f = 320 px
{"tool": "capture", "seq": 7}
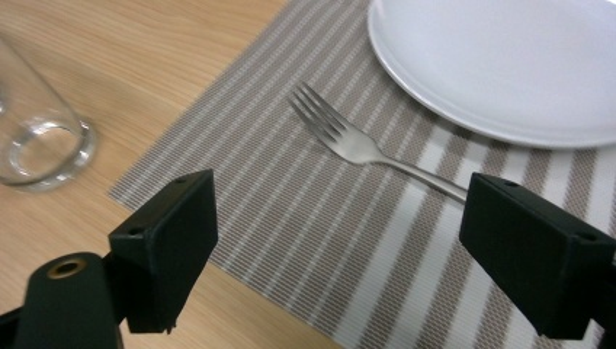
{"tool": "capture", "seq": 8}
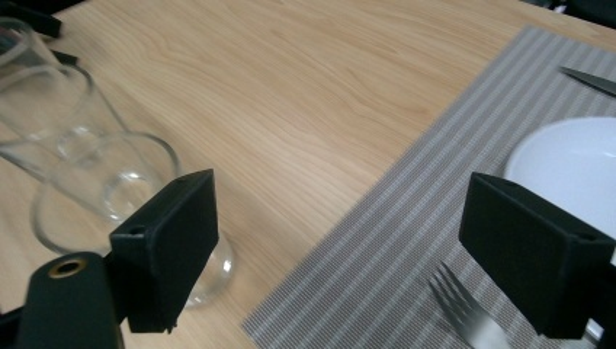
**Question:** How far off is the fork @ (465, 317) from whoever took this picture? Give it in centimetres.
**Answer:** About 19.7 cm.

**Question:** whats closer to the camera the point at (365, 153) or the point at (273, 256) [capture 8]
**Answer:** The point at (273, 256).

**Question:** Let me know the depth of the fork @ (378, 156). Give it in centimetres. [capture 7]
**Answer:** About 19.0 cm.

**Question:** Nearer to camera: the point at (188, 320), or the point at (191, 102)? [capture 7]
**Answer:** The point at (188, 320).

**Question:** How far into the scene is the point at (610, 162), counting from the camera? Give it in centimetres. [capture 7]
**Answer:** About 18.4 cm.

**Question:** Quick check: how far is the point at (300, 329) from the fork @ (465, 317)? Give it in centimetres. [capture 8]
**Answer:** About 10.5 cm.

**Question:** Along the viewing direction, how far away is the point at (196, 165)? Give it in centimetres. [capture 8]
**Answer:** About 27.9 cm.

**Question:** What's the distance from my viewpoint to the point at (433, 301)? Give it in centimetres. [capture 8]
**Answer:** About 20.6 cm.

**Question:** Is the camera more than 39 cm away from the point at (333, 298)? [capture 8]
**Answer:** No.

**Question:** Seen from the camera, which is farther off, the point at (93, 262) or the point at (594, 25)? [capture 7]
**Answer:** The point at (594, 25).

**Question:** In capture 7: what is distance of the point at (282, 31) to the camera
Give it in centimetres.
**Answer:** About 25.2 cm.

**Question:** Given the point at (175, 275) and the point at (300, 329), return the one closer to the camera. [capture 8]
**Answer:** The point at (175, 275).

